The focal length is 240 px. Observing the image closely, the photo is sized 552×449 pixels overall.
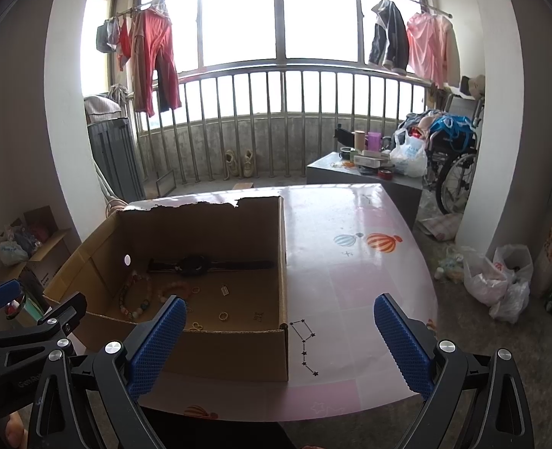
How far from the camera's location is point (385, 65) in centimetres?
118.1

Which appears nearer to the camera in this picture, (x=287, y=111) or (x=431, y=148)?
(x=431, y=148)

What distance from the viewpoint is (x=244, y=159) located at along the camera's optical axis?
2.09 meters

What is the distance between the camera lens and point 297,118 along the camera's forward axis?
6.183 ft

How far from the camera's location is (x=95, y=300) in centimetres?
27.5

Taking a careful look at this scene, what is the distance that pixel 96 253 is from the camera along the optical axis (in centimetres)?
29.5

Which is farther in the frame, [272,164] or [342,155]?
[272,164]

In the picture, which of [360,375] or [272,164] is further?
[272,164]

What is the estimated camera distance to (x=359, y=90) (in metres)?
1.69

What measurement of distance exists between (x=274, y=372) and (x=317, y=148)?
6.661 feet

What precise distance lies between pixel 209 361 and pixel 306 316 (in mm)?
149

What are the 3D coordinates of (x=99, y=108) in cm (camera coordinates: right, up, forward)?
(-148.7, 98.8, 137.0)

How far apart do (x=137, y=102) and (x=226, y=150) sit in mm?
975

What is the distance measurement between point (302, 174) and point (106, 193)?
1634 mm

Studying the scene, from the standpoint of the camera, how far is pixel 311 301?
0.31 m

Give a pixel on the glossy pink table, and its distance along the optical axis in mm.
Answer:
[351,288], 330 mm

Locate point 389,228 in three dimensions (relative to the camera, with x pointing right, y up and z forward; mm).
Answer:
(246, -7, 470)

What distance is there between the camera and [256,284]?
351 millimetres
